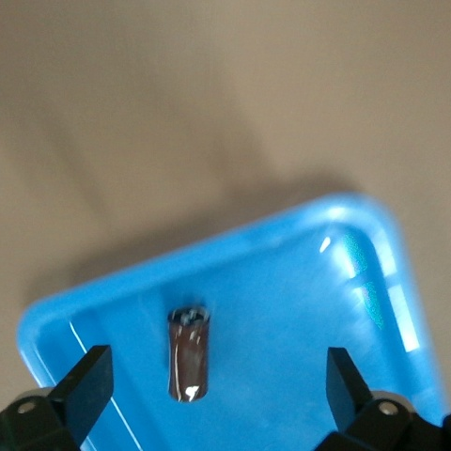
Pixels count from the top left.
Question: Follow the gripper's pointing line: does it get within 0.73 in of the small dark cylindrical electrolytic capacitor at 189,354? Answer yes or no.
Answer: No

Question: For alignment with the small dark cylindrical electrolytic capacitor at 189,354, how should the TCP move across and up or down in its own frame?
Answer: 25 mm to the left, 26 mm down

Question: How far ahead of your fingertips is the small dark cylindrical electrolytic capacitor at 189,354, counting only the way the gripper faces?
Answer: 71 mm

